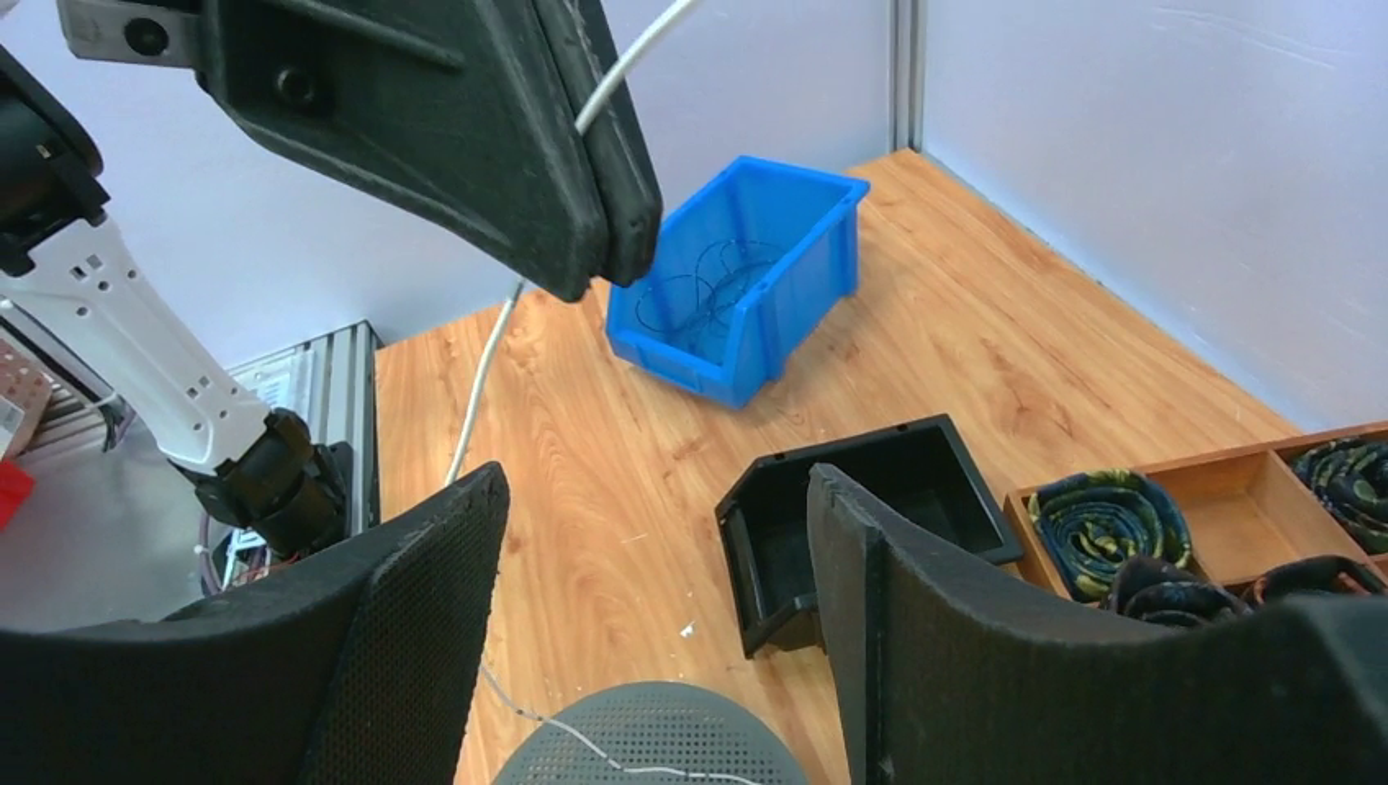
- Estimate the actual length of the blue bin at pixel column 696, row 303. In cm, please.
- About 25.6 centimetres.
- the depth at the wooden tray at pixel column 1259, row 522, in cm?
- About 47.8 centimetres.
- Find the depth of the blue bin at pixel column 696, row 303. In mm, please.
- About 750 millimetres.
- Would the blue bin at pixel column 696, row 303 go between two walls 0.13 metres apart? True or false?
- False.
